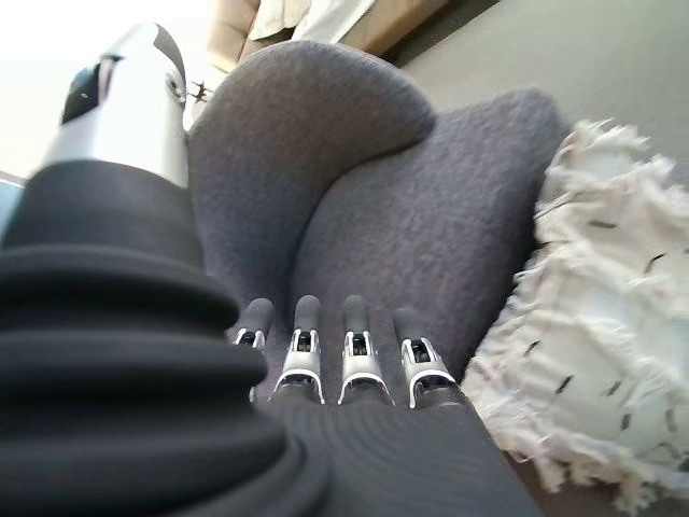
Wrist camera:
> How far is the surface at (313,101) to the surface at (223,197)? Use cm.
35.3 centimetres
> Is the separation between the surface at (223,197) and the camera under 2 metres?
yes
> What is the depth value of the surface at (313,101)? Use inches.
24.1 inches
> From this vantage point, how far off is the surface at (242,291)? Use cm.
80.0 centimetres
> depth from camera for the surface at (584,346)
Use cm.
32.9 centimetres
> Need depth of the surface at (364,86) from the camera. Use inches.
21.1 inches
